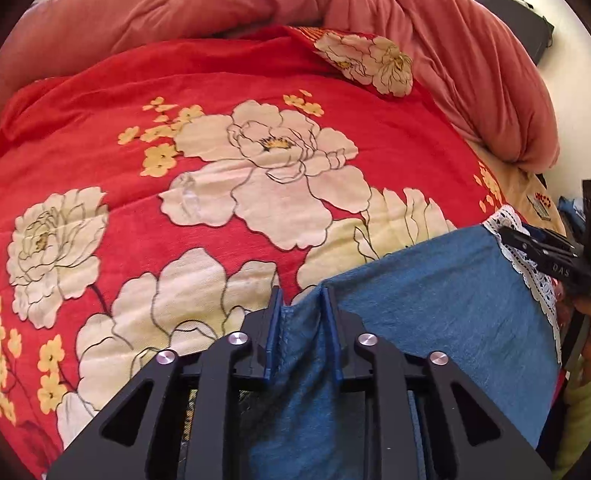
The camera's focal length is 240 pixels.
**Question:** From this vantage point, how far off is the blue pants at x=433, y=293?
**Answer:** Roughly 12.6 cm

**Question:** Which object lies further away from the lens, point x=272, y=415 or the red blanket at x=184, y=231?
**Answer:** The red blanket at x=184, y=231

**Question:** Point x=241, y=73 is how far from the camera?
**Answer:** Roughly 25.4 cm

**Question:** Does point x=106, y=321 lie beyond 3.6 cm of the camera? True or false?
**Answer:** True

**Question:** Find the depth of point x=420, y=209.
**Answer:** Roughly 18.4 cm

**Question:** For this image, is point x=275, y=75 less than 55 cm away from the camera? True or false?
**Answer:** True

